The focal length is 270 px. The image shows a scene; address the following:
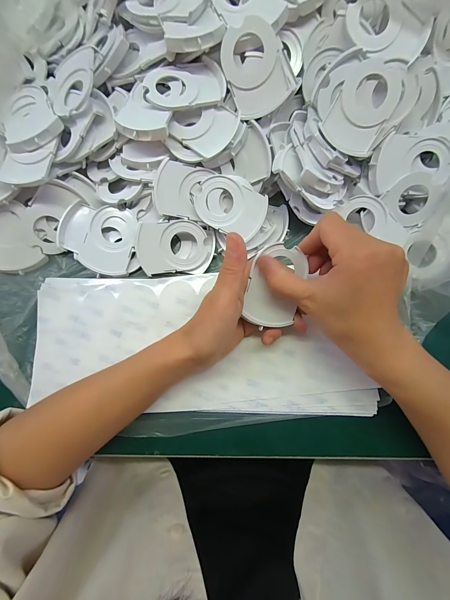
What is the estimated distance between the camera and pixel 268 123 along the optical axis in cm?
28.0

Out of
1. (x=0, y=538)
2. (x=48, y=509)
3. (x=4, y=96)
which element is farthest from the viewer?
(x=4, y=96)

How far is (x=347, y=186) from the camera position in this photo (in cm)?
29.6

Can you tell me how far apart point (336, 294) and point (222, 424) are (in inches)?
6.68

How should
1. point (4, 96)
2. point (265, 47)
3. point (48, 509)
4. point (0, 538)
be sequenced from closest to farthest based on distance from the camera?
point (0, 538) < point (48, 509) < point (265, 47) < point (4, 96)

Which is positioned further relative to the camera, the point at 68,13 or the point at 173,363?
the point at 68,13

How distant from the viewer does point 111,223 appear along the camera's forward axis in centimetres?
29.8

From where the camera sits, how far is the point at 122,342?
280 mm

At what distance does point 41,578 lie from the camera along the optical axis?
191 mm

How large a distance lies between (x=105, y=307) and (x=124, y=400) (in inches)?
4.19

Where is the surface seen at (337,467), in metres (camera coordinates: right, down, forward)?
(0.154, 0.229, 0.366)

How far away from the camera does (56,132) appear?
10.91 inches

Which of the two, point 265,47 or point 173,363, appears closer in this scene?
point 173,363

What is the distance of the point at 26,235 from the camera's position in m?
0.292

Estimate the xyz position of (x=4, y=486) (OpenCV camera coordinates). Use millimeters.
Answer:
(-159, 135, 192)

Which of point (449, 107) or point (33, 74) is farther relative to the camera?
point (33, 74)

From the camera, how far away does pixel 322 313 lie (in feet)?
0.694

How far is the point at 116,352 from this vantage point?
27.7 cm

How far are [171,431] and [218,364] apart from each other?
0.265 ft

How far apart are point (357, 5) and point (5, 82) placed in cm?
36.2

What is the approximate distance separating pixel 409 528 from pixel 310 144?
0.376m

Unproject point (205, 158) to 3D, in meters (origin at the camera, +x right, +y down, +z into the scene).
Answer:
(-0.020, -0.143, 0.268)

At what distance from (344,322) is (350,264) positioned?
0.044 m
